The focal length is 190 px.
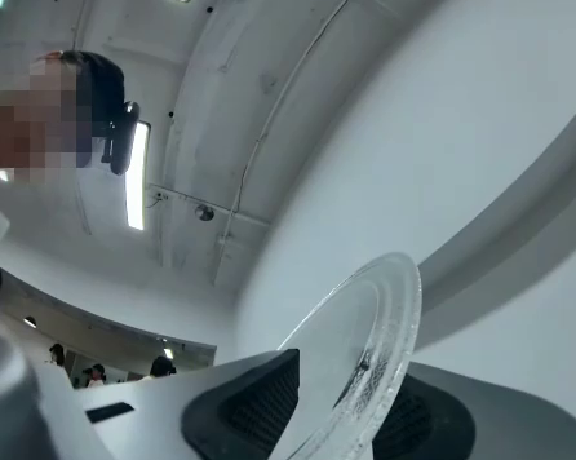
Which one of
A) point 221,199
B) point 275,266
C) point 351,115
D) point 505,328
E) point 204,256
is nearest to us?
point 505,328

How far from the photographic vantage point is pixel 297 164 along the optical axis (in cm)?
188.1

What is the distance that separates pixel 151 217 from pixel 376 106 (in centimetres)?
284.4

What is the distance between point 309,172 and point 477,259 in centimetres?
136.4

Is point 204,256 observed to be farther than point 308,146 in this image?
Yes

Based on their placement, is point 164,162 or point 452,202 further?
point 164,162

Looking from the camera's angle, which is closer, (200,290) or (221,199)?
(221,199)

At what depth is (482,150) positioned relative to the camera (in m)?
0.310

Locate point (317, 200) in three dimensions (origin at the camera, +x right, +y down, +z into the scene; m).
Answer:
(0.173, -0.179, 1.184)

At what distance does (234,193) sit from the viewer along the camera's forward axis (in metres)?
2.303

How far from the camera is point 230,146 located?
1984 millimetres

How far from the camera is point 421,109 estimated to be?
567 mm

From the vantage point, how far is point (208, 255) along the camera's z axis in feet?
9.403

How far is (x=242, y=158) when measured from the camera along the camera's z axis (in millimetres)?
2053

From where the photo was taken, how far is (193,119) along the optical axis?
5.728 ft

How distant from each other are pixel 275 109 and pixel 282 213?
3.047 ft

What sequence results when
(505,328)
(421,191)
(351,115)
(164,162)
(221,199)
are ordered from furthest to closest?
1. (221,199)
2. (164,162)
3. (351,115)
4. (421,191)
5. (505,328)

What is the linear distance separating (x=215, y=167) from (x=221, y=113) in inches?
22.33

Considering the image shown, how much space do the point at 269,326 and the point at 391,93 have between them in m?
1.549

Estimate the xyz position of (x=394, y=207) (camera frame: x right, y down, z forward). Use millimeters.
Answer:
(321, -78, 541)

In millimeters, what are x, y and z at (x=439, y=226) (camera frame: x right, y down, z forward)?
(348, -19, 369)

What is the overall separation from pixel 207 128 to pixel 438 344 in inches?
92.18

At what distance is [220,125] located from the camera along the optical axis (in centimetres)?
186.1
